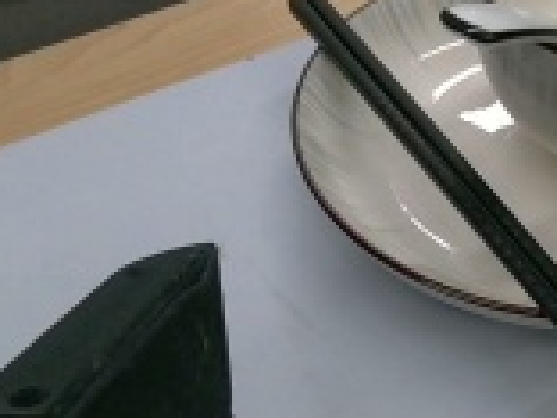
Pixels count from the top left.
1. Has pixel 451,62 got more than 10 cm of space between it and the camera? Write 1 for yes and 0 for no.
1
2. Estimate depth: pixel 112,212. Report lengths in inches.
11.2 in
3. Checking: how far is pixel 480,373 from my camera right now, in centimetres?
20.9 cm
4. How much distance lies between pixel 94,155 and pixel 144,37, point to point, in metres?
0.109 m
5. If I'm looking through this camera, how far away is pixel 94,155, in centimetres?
31.0 cm
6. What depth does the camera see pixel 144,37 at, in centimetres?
39.9 cm
